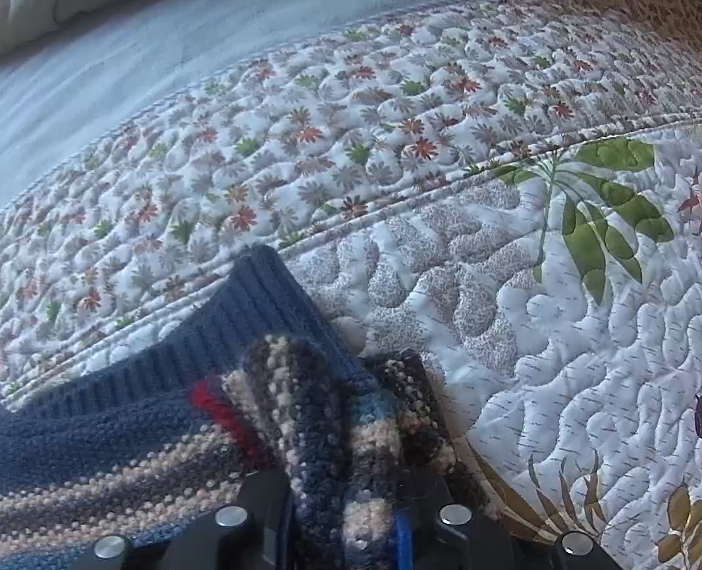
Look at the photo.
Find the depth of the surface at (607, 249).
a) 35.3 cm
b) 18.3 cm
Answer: b)
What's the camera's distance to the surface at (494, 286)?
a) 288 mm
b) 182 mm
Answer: b)
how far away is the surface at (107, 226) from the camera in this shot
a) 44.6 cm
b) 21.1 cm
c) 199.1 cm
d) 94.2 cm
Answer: b)
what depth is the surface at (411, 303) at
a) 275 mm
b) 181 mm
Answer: b)
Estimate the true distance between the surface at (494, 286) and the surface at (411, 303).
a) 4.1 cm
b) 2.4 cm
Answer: a)
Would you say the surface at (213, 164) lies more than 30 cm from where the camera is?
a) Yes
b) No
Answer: b)
